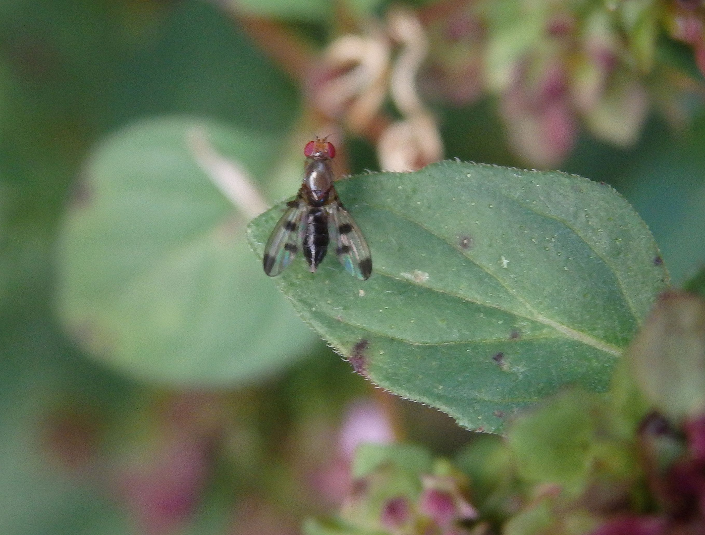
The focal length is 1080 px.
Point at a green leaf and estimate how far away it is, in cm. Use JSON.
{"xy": [483, 285], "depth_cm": 3.5}
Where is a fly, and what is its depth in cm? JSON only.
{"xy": [317, 222], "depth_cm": 4.3}
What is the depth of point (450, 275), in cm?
3.5
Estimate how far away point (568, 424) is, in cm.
3.2
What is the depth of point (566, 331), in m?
0.035
